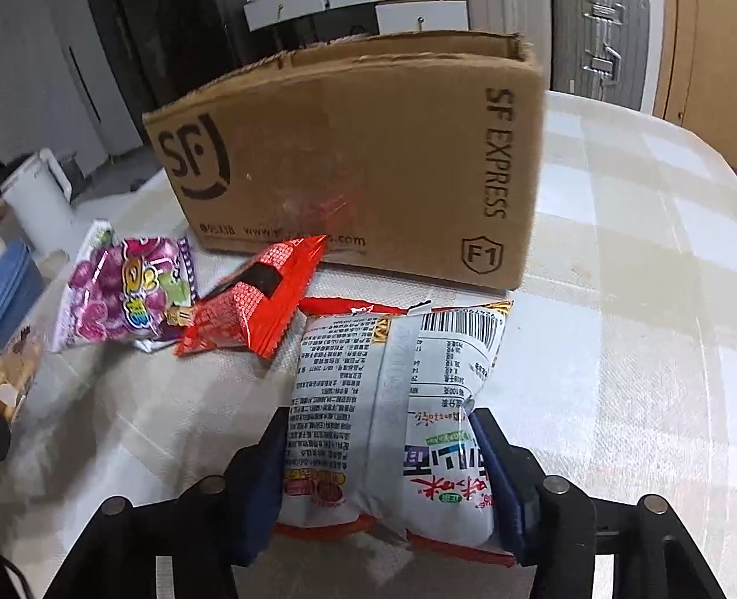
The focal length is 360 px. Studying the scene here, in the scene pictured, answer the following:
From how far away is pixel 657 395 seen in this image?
0.379 ft

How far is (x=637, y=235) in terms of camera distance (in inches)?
7.20

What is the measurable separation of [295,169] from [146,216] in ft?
0.861

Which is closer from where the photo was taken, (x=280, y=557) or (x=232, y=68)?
(x=280, y=557)

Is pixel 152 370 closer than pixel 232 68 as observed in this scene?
Yes

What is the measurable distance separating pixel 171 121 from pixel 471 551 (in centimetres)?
20.9

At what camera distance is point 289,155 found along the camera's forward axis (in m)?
0.139

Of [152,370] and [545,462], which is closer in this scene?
[545,462]

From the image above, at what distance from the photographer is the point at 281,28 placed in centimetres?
141.7

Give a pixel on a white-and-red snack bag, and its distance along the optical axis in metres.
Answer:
(396, 420), 0.087 metres

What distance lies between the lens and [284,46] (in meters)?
1.499

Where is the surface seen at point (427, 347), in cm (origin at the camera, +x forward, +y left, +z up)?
(10.1, -1.7, -1.4)

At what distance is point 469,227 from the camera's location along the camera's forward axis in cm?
13.8

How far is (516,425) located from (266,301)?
0.351 ft

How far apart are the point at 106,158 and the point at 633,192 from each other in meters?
3.847

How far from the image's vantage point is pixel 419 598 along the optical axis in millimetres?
87

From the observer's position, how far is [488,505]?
71 millimetres

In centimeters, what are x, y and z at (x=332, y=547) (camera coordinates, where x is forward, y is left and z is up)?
(10.5, 1.4, -8.7)
